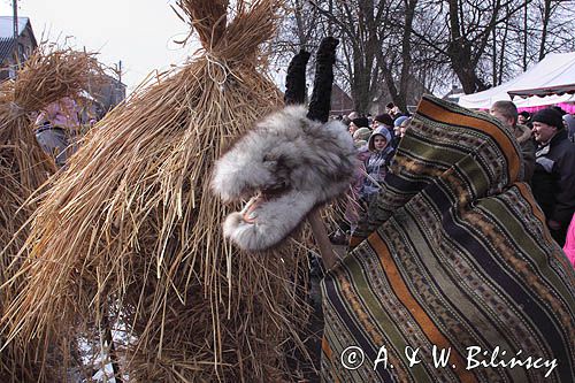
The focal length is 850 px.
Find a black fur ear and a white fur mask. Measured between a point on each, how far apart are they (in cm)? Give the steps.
Black fur ear: at (323, 81), depth ≈ 282.5 cm
White fur mask: at (282, 175), depth ≈ 272.8 cm
Gap in the image plane ≈ 34.3 cm
Depth gap = 282.5 - 272.8 = 9.7 cm
Distance = √(gap in the image plane² + depth gap²) = √(34.3² + 9.7²) = 35.6 cm
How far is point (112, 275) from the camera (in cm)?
293.9
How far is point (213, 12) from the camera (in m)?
3.103
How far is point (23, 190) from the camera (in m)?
3.727
